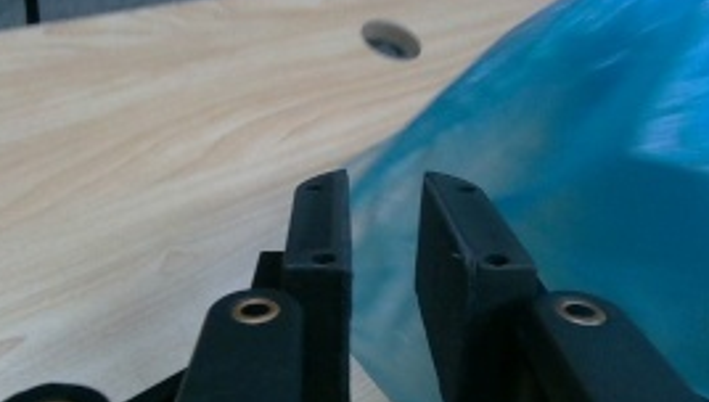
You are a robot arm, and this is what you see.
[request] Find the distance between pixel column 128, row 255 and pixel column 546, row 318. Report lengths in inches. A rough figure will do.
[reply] 9 inches
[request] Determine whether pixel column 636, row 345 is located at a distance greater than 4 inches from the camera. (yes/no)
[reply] No
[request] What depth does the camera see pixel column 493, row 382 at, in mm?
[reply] 81 millimeters
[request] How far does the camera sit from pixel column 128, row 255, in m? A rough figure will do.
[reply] 0.27 meters
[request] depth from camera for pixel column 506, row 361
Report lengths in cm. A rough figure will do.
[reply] 8 centimeters
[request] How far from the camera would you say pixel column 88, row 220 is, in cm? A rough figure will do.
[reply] 27 centimeters
